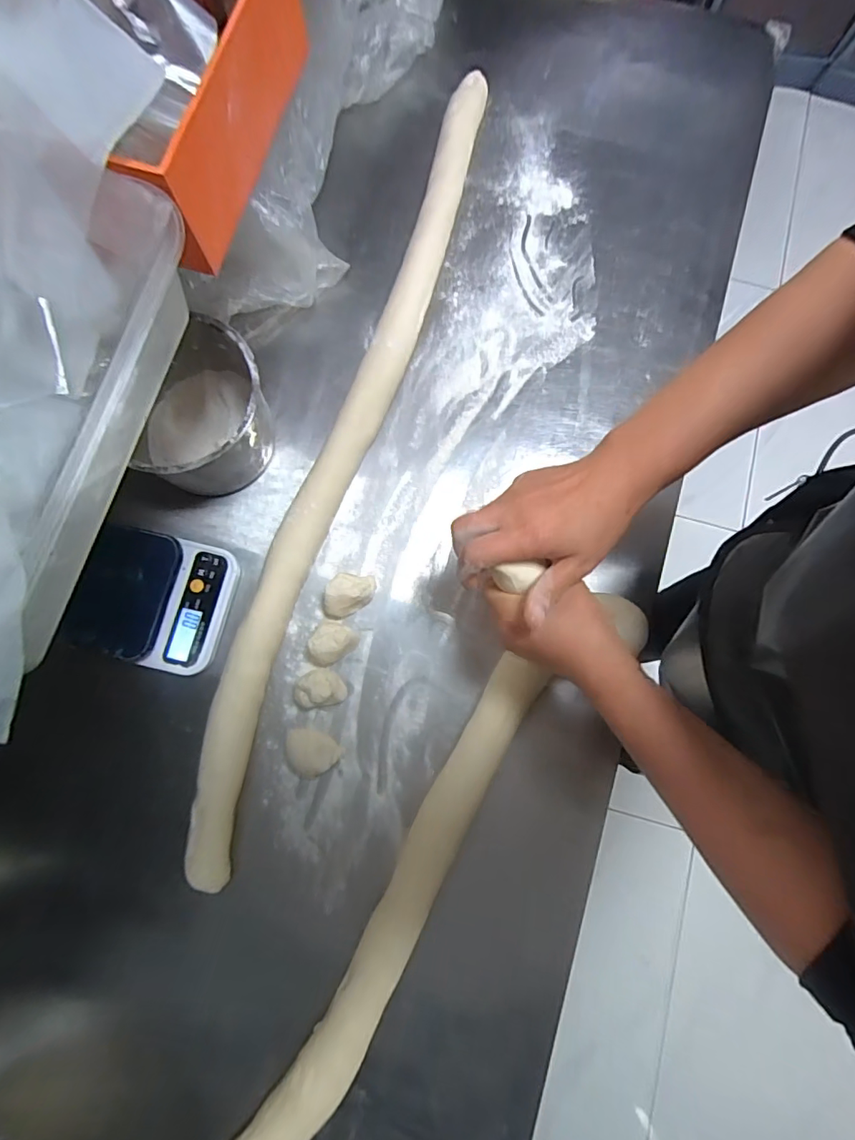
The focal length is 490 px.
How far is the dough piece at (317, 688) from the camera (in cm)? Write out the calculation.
Edges: (293, 690), (347, 691)
True size ≈ 5.5 cm
Size in pixels = √((347 − 293)² + (691 − 690)²) = 54 px
Depth = focal length × true size / size in pixels = 490 × 5.5 / 54 = 49.9 cm
